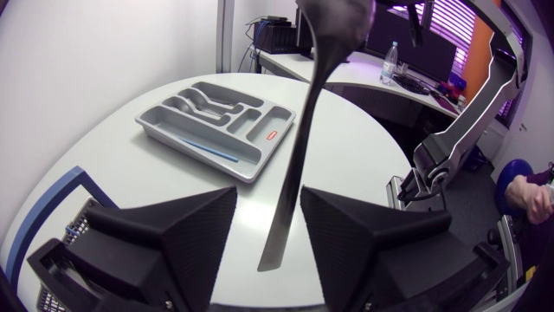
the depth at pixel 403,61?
Somewhere near 1252 millimetres.
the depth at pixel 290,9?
Somewhere near 1730 millimetres.
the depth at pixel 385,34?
Somewhere near 1180 millimetres.
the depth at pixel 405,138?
Somewhere near 1803 millimetres.
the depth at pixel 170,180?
Somewhere near 362 millimetres.
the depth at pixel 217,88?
Somewhere near 614 millimetres.
